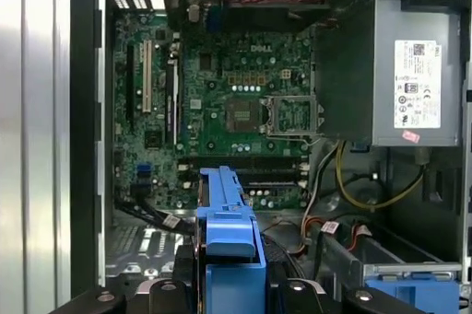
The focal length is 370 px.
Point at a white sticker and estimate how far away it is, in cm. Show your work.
Pixel: (418, 58)
Edge pixels: (417, 128), (418, 41)
Size in the image = sqrt((418 - 417)**2 + (128 - 41)**2) = 87 px
Actual size ~ 7.7 cm
Depth = focal length * actual size / size in the image = 370 * 7.7 / 87 = 32.7 cm
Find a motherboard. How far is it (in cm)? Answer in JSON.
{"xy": [206, 98], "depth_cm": 45.4}
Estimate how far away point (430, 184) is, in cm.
33.2
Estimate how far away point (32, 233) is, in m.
0.467
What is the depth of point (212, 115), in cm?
45.1
